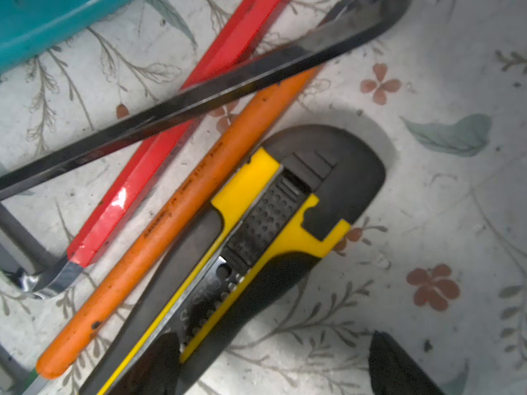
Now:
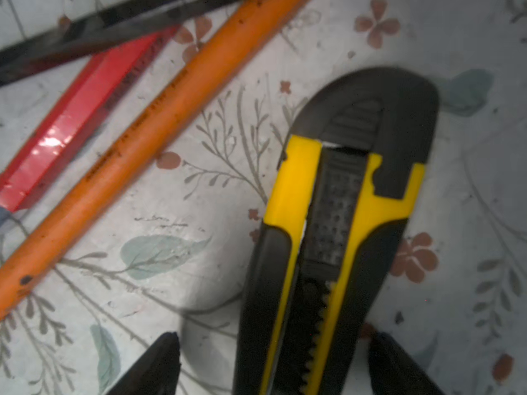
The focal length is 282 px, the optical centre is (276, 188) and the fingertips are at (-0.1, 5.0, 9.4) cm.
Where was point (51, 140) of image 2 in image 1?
[115, 206]
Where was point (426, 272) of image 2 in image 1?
[449, 301]
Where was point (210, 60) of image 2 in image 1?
[240, 133]
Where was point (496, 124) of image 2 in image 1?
[500, 160]
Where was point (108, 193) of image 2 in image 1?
[162, 248]
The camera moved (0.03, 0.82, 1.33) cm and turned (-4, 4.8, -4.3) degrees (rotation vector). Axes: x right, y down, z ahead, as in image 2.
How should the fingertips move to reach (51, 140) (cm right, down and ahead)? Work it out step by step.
Match in image 1: (115, 206)
Lens distortion: small, but non-square pixels can throw off triangulation
Estimated depth ≈ 8.5 cm
Right of the camera = (x - centre x) · depth / focal length = (51 - 276) · 8.5 / 282 = -6.8 cm
Down from the camera = (y - centre y) · depth / focal length = (140 - 188) · 8.5 / 282 = -1.4 cm
Offset = (right, down, depth) - fingertips = (-6.8, -1.4, 8.5) - (-0.1, 5.0, 9.4) = (-6.7, -6.4, -0.9) cm
Between the fingers? no
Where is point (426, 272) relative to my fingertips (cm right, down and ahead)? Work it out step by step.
Match in image 1: (449, 301)
Lens distortion: small
Corrected for the turn = (449, 301) rotated by (4, -4.8, 4.3) degrees = (407, 285)
Disparity in x = 407 - 426 = -19 px
Pixels from centre = 407 - 276 = 131 px
Depth = (focal length · move right - pixels from centre · move ahead) / disparity = (282 · 0.03 - 131 · 1.33) / (-19) = (8.46 - 174.23) / (-19) = -165.77 / (-19) = 8.7 cm
Right of the camera = (x - centre x) · depth / focal length = (426 - 276) · 8.7 / 282 = 4.6 cm
Down from the camera = (y - centre y) · depth / focal length = (272 - 188) · 8.7 / 282 = 2.6 cm
Offset = (right, down, depth) - fingertips = (4.6, 2.6, 8.7) - (-0.1, 5.0, 9.4) = (4.7, -2.4, -0.7) cm
Between the fingers? no
